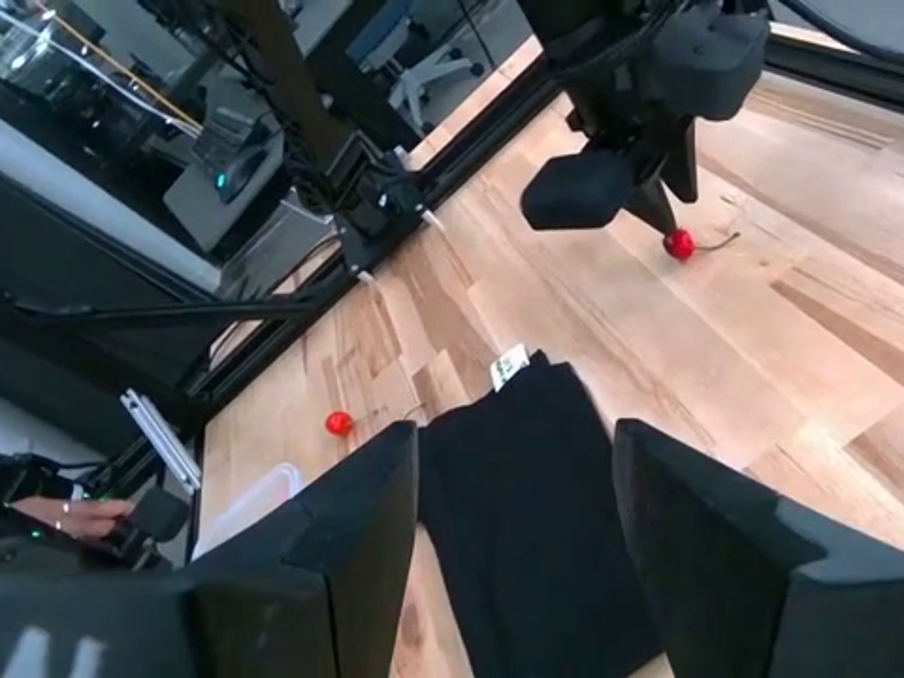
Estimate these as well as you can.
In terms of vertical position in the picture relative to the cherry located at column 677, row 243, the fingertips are further down.
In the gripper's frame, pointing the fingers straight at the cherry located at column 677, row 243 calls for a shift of 144 millimetres right and 36 millimetres down.
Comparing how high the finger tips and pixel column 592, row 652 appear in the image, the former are higher.
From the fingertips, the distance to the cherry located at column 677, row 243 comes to 380 millimetres.
